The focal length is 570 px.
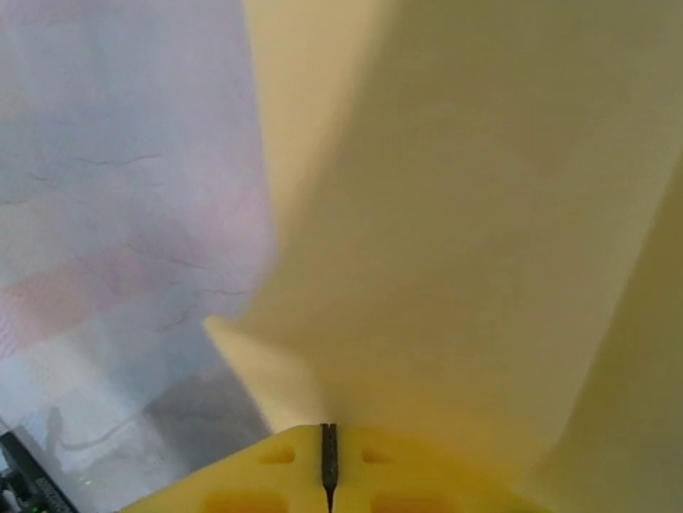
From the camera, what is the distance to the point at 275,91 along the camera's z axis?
0.09 metres

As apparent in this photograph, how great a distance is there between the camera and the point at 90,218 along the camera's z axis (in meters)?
0.16

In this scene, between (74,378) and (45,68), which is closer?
(45,68)

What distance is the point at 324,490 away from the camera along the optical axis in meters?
0.07

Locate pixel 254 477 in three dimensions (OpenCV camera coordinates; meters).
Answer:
(-0.011, 0.028, 0.072)

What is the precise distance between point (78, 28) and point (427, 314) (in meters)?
0.10

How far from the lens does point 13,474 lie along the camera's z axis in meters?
0.42

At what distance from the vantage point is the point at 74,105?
140mm

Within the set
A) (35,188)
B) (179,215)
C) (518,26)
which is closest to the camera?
(518,26)

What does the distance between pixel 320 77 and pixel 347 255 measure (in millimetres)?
29

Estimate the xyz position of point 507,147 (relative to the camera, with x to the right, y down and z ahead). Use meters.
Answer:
(0.020, -0.013, 0.067)

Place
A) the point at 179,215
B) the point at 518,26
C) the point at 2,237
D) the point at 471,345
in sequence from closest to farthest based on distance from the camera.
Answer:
the point at 518,26 < the point at 471,345 < the point at 179,215 < the point at 2,237

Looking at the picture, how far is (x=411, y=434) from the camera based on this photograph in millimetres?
97

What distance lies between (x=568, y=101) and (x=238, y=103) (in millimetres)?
57

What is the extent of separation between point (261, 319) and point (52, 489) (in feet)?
1.14

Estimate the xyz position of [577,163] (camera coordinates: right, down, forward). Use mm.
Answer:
(26, -10, 63)

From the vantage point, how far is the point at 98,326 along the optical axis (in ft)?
0.63

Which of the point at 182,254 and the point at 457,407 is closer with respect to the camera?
the point at 457,407

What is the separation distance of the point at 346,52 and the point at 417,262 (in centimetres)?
3.2

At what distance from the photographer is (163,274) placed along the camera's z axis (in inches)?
5.62

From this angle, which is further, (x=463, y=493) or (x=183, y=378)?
(x=183, y=378)

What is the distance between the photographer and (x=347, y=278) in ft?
0.31
